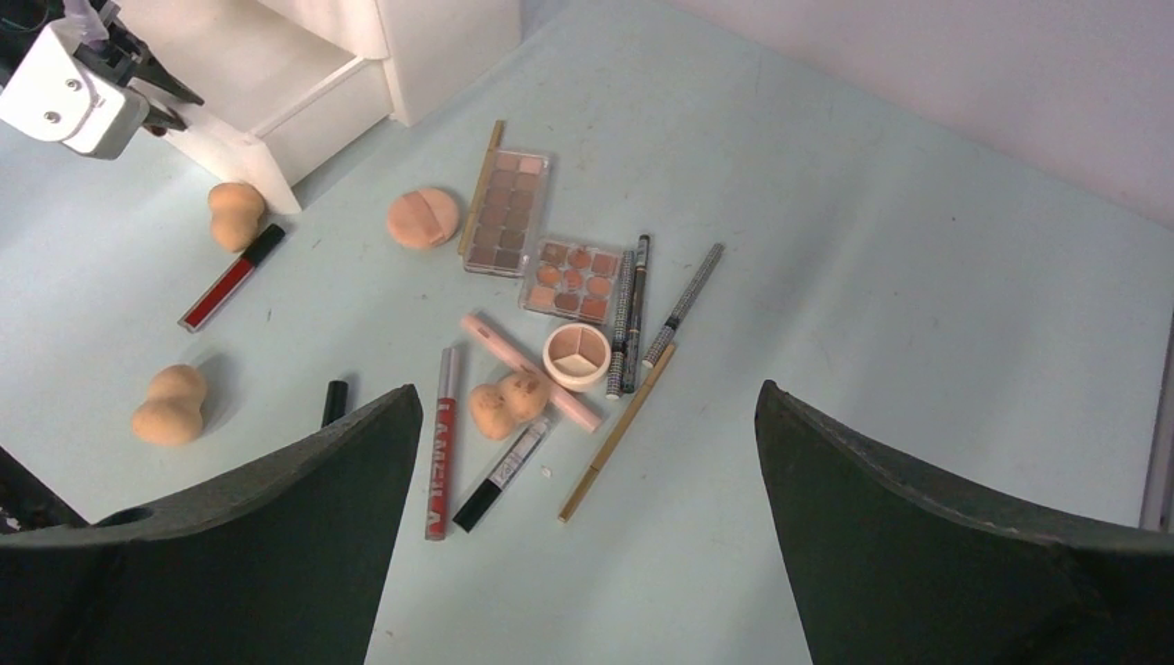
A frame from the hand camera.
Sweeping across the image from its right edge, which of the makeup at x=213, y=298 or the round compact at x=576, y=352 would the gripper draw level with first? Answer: the round compact
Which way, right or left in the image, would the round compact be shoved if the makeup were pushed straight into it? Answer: right
